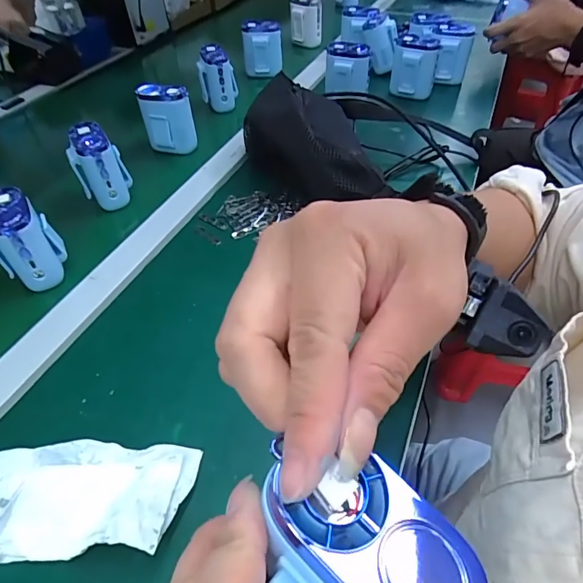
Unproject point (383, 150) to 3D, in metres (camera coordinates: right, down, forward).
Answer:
(0.125, -0.192, 0.572)

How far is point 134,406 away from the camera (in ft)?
1.09

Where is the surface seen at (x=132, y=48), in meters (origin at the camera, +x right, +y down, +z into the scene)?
(-0.345, -0.527, 0.914)

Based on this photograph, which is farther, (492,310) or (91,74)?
(91,74)

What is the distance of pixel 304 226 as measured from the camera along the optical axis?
13.6 centimetres

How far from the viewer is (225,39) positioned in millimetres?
1123

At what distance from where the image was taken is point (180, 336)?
37.3cm

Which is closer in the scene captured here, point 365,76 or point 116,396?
point 116,396

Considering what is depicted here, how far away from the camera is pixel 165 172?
0.61 m

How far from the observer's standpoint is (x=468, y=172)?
55.8 centimetres

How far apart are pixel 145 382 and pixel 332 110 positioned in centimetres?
42.4

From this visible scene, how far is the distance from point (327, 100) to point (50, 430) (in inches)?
19.79

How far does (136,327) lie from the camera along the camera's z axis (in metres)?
0.38

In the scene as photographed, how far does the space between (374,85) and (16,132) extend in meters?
0.66

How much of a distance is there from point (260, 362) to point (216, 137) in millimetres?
660

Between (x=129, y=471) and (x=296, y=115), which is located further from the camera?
(x=296, y=115)

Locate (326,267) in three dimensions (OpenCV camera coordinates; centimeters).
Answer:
(1.1, -0.8, 13.2)

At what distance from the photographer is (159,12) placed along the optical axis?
36.82 inches

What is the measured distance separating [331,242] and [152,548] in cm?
21.3

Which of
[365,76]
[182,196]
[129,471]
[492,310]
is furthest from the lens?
[365,76]

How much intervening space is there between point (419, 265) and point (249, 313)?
6.0cm

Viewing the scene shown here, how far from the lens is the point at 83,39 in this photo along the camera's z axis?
31.50 inches

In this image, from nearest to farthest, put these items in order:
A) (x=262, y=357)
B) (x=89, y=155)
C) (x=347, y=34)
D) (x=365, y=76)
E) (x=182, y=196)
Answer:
(x=262, y=357)
(x=89, y=155)
(x=182, y=196)
(x=365, y=76)
(x=347, y=34)
